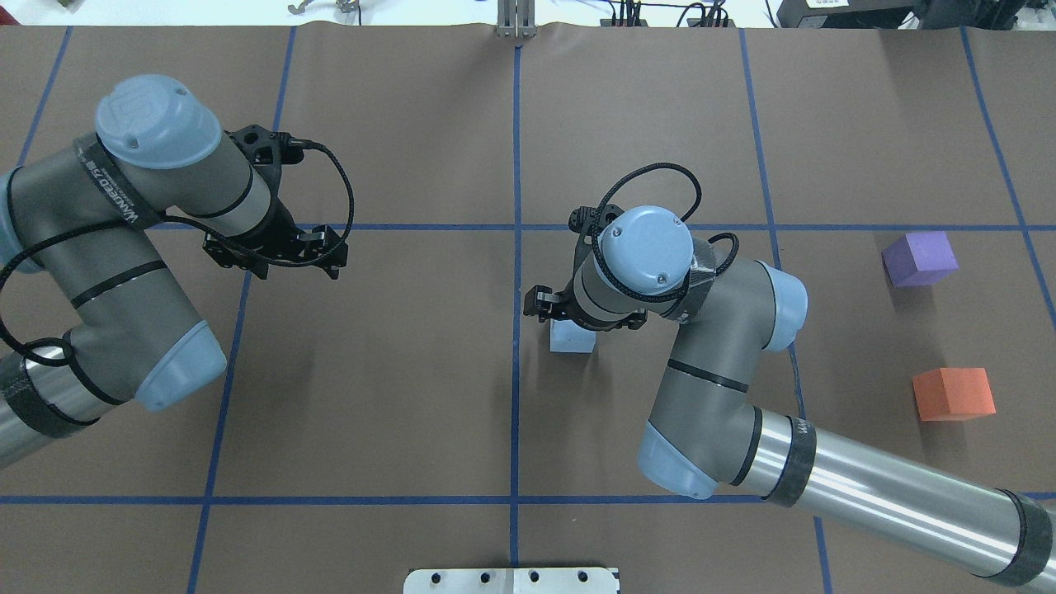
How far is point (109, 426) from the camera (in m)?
0.784
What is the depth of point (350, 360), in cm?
82.2
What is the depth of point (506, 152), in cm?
94.6
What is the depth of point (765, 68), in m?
1.019
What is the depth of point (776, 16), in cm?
118.5
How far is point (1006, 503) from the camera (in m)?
0.476
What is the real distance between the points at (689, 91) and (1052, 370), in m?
0.679
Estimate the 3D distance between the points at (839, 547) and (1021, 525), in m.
0.306
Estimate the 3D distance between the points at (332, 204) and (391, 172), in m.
0.106
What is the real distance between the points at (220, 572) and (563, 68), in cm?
91.8
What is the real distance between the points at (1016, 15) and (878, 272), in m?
0.718
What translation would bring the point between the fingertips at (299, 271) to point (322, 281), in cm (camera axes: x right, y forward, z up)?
-1.4, 11.9, -1.1
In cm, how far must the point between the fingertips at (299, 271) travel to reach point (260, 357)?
17.0
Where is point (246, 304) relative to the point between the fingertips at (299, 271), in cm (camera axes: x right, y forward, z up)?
-12.3, 11.0, -4.5
